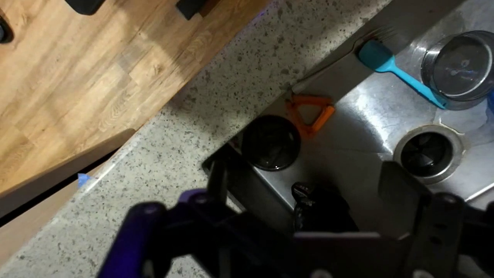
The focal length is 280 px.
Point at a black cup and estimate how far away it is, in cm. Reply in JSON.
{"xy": [324, 211], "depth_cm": 42.4}
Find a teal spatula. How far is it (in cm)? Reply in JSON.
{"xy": [401, 75], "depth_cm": 47.4}
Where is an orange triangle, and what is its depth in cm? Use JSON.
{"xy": [310, 112], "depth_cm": 51.1}
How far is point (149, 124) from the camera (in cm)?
38.7
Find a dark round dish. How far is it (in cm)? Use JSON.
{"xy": [271, 142], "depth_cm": 52.7}
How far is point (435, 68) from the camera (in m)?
0.455
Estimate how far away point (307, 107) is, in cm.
51.1
